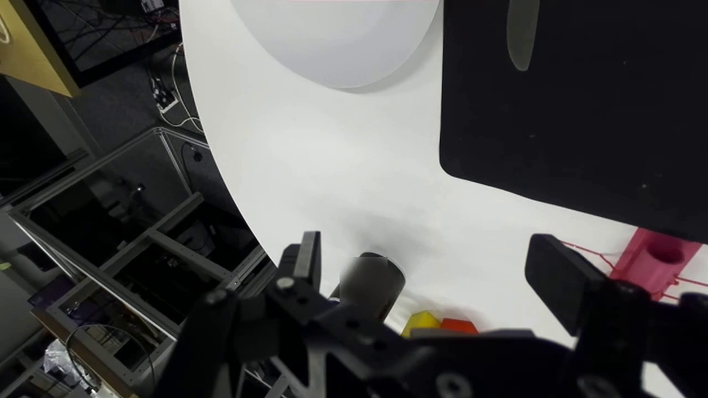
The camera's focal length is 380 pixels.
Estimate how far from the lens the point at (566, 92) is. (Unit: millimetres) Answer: 294 millimetres
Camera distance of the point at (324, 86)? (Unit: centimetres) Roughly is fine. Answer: 43 centimetres
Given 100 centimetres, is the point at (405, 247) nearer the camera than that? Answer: yes
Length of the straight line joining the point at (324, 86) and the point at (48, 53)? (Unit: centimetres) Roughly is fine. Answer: 77 centimetres
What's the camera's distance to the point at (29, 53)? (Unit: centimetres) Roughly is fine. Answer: 87 centimetres
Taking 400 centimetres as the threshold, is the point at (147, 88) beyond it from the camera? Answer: no
